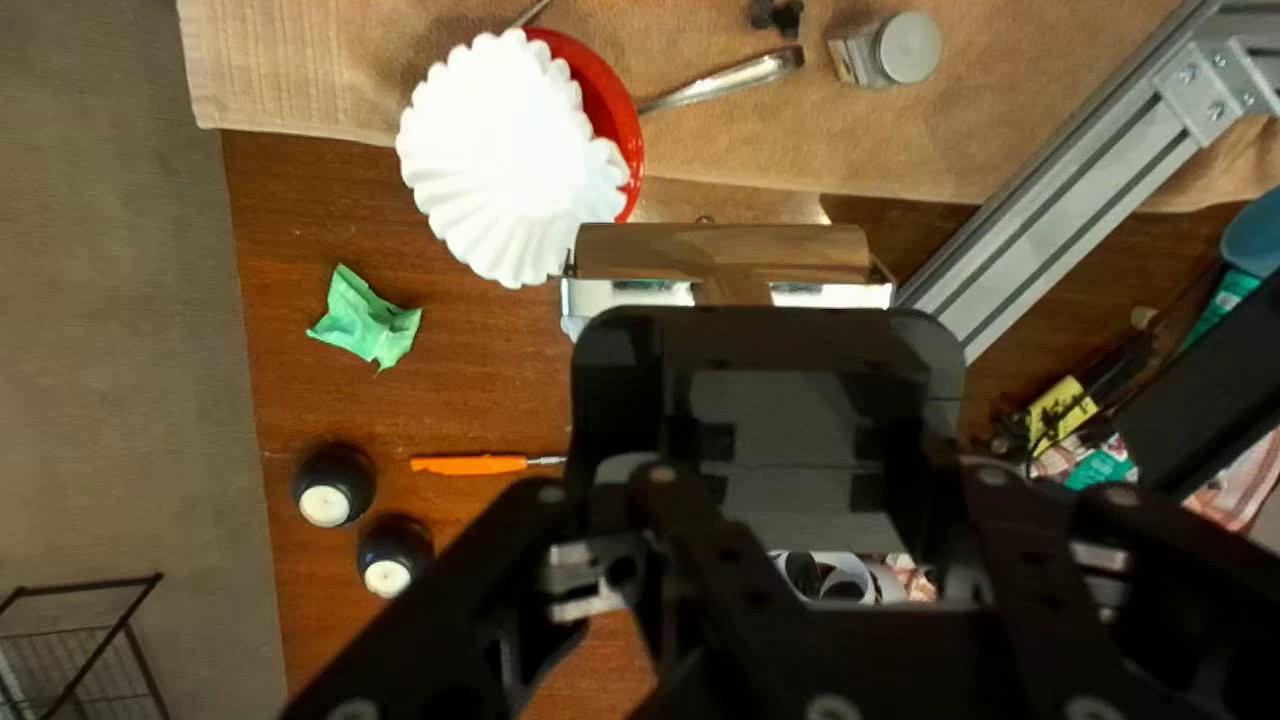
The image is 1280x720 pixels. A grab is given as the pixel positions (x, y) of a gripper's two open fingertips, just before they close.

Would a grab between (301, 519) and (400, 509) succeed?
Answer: No

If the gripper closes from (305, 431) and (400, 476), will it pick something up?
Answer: No

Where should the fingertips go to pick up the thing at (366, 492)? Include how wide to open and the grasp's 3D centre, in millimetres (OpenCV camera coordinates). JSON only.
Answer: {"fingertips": [[289, 461], [384, 503]], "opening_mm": 86, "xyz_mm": [-267, 104, 637]}

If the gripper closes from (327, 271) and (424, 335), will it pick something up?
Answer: Yes

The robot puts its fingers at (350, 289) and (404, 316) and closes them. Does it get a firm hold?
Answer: No

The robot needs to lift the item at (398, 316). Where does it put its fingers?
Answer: [[318, 294], [424, 344]]

